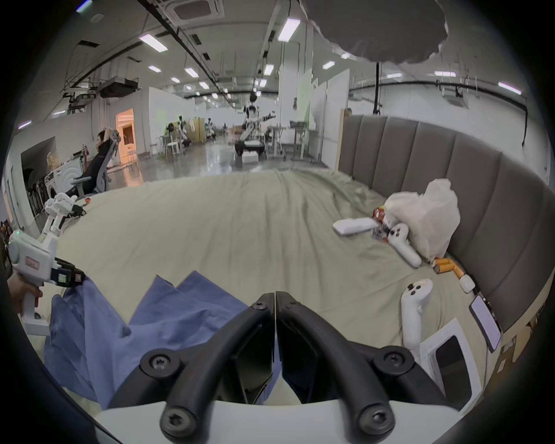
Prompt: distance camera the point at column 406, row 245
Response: 31.6 cm.

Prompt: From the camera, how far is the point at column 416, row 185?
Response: 40.8 cm.

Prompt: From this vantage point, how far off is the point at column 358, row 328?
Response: 19.2 cm.

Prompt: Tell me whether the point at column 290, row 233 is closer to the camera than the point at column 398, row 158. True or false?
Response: True.

